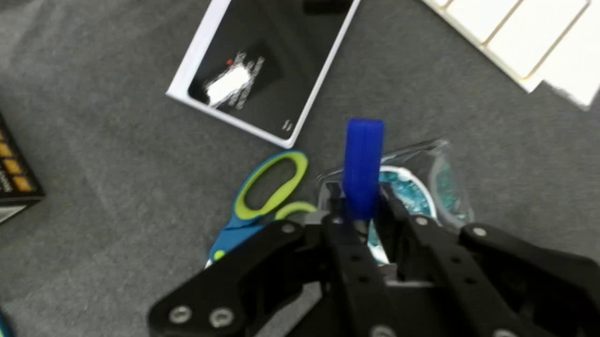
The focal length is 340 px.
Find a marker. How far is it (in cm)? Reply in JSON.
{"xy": [363, 159], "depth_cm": 15.6}
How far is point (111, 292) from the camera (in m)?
0.305
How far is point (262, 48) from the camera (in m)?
0.308
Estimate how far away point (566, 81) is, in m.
0.323
